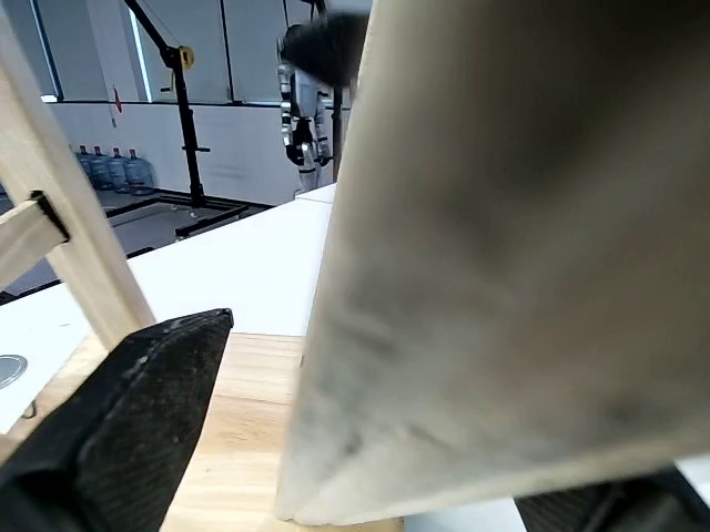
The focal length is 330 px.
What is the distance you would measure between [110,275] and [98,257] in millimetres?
11

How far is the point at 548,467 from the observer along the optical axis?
0.204 ft

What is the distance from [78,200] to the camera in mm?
176

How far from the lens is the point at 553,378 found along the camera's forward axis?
56 millimetres

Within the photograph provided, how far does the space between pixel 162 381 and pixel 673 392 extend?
0.279 ft

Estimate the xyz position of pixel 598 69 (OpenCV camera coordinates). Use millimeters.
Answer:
(25, -23, 35)

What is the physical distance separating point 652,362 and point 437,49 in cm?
5.2

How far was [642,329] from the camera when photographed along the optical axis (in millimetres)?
48

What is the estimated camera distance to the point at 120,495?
0.05m

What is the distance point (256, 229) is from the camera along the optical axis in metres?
0.64

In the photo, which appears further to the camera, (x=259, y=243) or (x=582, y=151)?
(x=259, y=243)

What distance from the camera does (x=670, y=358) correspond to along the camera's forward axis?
4.8cm

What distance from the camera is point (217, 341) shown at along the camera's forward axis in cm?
9.0

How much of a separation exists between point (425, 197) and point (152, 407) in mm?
59

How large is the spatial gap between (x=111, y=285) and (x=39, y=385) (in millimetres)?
177

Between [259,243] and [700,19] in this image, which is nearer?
[700,19]

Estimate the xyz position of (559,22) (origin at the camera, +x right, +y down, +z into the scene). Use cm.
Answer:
(2.1, -2.7, 3.4)

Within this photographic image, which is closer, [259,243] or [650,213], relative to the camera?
[650,213]

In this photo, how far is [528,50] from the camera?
1.36 inches

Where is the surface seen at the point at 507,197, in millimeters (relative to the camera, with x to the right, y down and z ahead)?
(21, -13, 46)

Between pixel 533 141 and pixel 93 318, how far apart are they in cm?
24.5
